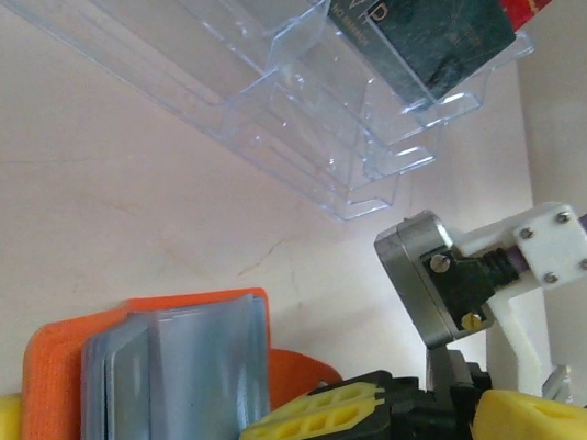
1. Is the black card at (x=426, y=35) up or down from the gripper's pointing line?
up
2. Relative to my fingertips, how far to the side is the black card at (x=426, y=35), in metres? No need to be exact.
right by 0.08 m
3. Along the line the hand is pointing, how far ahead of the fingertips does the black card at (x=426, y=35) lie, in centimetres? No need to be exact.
14 cm
